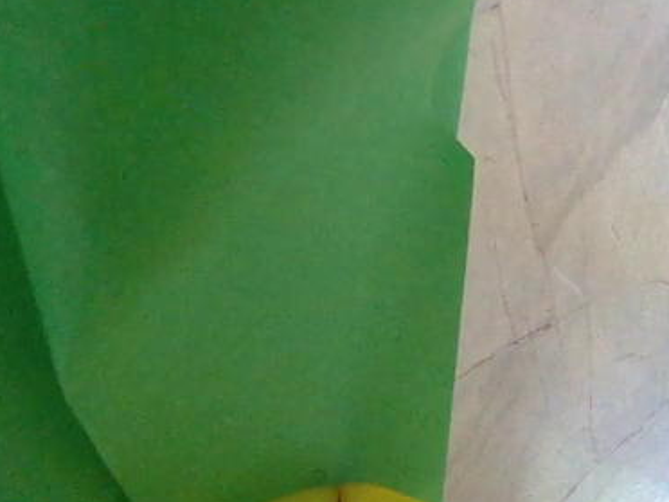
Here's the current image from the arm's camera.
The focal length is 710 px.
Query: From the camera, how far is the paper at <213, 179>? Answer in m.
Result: I'd say 0.064 m.
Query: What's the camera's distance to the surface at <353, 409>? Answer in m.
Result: 0.087 m, roughly.
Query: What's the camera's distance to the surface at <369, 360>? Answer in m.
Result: Its depth is about 0.086 m.
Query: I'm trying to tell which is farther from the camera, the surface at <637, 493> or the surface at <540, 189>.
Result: I'd go with the surface at <637, 493>.
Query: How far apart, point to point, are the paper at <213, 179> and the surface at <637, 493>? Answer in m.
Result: The distance is about 0.174 m.
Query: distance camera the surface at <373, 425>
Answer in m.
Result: Maybe 0.091 m.
